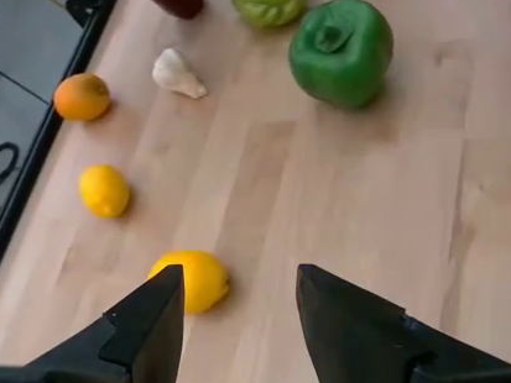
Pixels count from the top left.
Query: If this photo were flipped upside down, would the garlic bulb appear below the lemon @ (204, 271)?
1) yes
2) no
Result: 1)
Query: To set a sponge in the opposite half of the image from the garlic bulb, should the robot put it in the right or left half?
1) left
2) right
Result: 2)
Query: Which side of the image, left or right, is nearer to the garlic bulb?
1) right
2) left
Result: 2)
